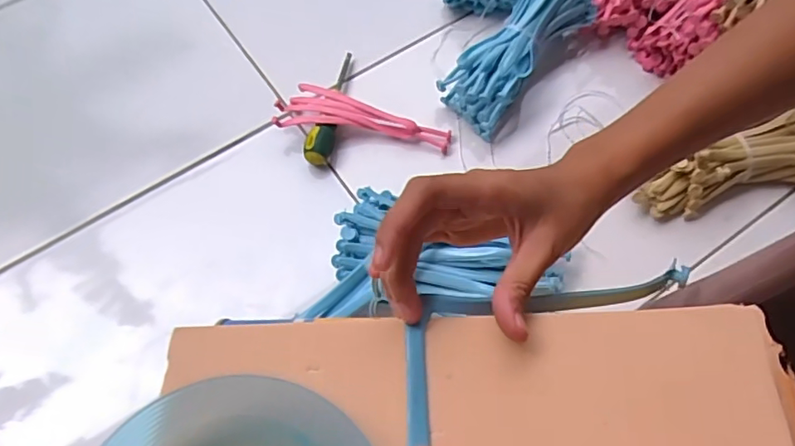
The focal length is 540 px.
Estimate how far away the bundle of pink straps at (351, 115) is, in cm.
61.7
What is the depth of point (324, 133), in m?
0.614
